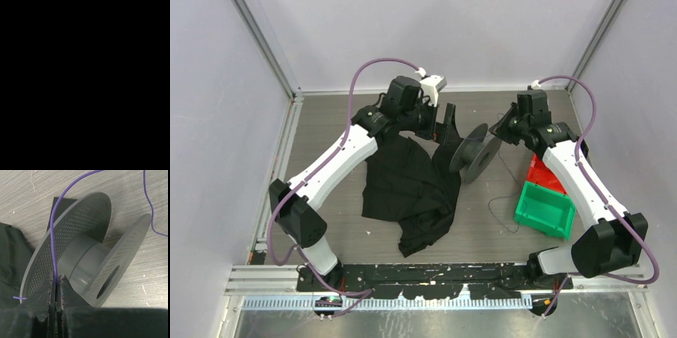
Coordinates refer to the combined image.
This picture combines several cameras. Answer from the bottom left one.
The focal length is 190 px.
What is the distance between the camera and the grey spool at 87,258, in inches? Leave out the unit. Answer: 9.1
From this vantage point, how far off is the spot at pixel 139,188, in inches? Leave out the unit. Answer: 12.7
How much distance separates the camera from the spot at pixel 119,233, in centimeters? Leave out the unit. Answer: 34.4
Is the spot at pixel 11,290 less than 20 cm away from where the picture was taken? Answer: No
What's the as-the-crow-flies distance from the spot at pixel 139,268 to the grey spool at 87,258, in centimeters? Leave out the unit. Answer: 14.0
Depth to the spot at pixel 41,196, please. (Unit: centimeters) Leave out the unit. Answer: 40.6
